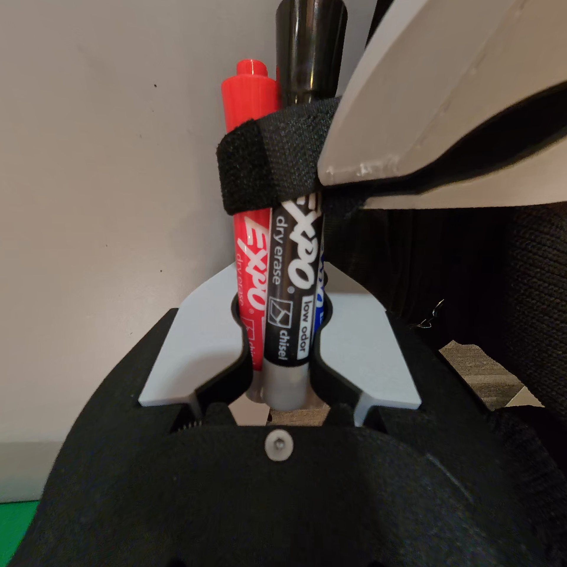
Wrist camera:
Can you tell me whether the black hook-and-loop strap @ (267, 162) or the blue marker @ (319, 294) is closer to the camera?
The black hook-and-loop strap.

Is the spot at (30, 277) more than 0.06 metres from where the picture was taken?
Yes.

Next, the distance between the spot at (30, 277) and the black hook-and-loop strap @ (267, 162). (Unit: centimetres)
14.6 centimetres.

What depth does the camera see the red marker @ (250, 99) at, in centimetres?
6.4 centimetres.

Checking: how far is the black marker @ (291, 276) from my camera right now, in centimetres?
7.2 centimetres.

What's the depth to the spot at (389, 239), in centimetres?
23.5 centimetres.

